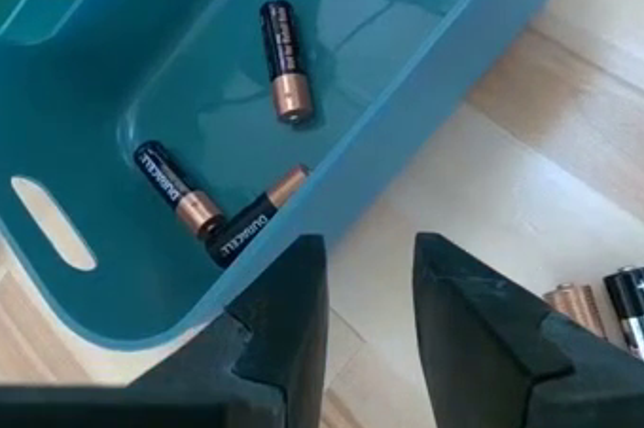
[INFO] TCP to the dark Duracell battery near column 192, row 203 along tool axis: 12 centimeters
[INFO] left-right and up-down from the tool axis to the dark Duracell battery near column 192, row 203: 5 centimeters to the left; 4 centimeters down
